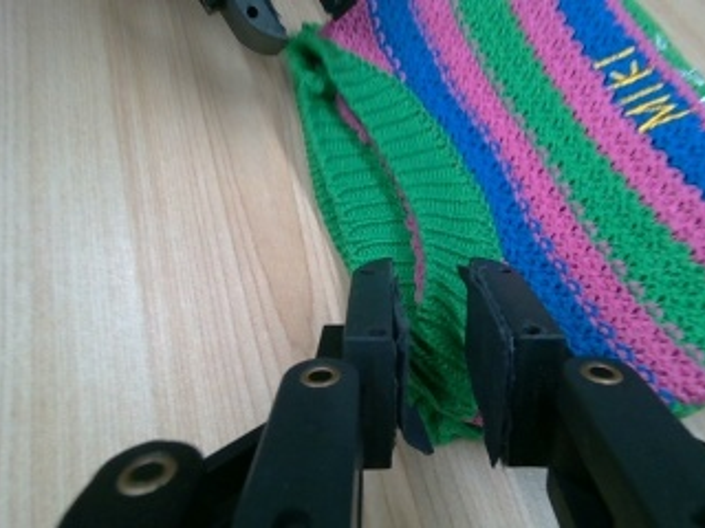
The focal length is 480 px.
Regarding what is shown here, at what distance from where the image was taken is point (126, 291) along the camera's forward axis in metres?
0.14

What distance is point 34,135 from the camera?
0.16m

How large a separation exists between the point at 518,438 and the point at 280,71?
0.15 metres

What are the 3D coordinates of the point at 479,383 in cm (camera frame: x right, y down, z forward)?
(2.3, 2.2, 8.5)

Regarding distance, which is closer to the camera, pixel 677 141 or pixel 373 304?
pixel 373 304

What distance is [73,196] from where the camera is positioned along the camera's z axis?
0.15 meters

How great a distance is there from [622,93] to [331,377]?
118 mm

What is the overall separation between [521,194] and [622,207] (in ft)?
0.08

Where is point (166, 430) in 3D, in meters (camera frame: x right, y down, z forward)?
(-0.045, 0.041, 0.121)

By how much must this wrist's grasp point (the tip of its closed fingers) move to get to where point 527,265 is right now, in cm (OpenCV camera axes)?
(2.5, -0.6, 0.2)

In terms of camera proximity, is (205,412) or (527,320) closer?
(527,320)

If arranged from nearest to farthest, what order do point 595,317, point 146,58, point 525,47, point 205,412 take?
point 595,317 → point 205,412 → point 525,47 → point 146,58

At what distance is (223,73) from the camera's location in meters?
0.18

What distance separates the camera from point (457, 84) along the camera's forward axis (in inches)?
6.06

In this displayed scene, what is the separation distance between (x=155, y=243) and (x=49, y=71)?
0.09m

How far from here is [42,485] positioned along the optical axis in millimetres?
116

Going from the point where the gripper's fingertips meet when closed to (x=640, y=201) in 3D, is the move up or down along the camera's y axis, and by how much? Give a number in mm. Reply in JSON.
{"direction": "up", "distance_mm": 22}

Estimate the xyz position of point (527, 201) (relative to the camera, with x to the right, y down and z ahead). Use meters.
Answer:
(0.046, -0.016, 0.122)

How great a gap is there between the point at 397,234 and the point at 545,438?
0.07 meters

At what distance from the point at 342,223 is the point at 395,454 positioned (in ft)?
0.20

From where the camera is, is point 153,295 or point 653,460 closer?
point 653,460

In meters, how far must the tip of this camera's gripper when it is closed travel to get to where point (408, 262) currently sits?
0.01

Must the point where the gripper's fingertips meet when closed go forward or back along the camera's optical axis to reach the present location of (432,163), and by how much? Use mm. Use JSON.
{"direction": "forward", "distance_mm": 21}

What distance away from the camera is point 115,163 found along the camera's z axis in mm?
158

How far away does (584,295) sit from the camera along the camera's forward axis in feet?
0.34

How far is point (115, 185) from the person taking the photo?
154 mm

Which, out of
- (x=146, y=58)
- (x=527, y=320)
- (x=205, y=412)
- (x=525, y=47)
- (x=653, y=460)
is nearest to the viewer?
(x=653, y=460)
